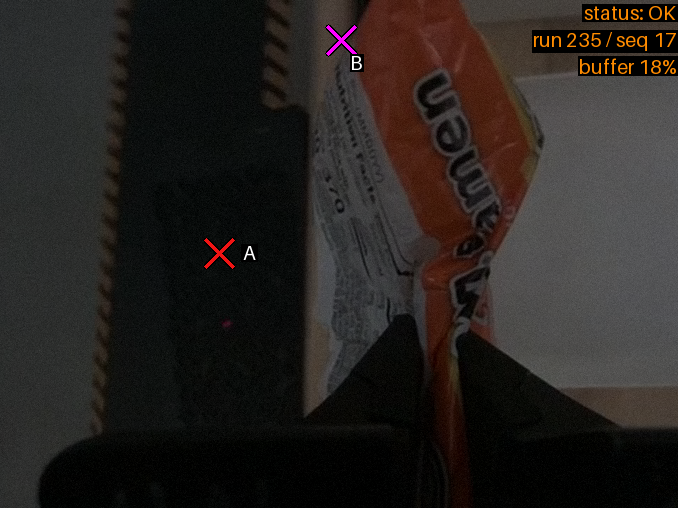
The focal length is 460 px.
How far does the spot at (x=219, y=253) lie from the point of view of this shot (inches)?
24.1 inches
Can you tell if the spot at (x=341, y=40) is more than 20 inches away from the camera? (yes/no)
No
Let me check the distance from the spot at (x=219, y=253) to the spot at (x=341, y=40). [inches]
15.4 inches
